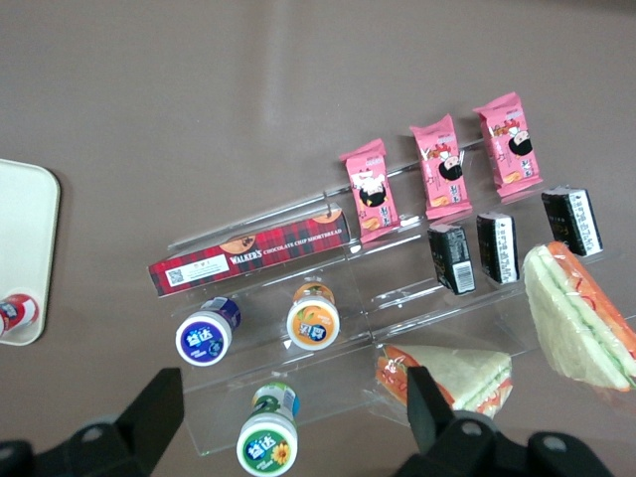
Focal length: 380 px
Lengthwise, the biscuit box seen at (253, 257) comes in at around nine inches.
The depth of the sandwich seen at (578, 317) is fourteen inches.
The estimated depth of the tray seen at (22, 234) from the camera is twenty-two inches.
Measured from the camera, the biscuit box seen at (253, 257) is eighteen inches away.
The vector from the tray seen at (22, 234) to the sandwich seen at (578, 317) has a length of twenty-eight inches.
